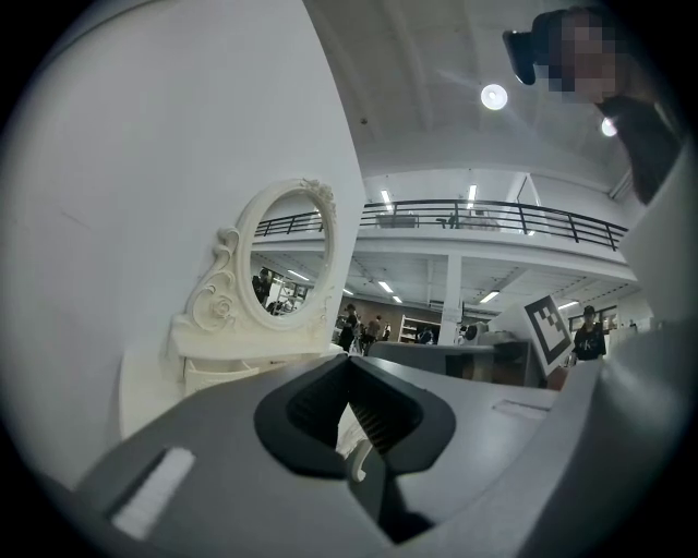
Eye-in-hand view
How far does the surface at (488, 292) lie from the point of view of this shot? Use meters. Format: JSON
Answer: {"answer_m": 3.50}
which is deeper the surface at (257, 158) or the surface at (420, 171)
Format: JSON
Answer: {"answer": "surface at (420, 171)"}
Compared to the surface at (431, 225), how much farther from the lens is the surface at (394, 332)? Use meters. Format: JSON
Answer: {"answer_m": 2.16}
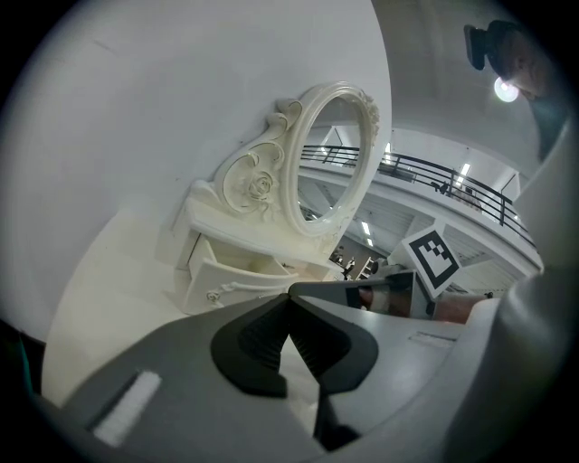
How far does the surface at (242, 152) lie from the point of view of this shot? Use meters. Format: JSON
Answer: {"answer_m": 0.26}
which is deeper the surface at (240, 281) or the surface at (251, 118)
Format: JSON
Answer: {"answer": "surface at (251, 118)"}
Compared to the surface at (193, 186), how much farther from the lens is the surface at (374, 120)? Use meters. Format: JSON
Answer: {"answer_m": 0.25}
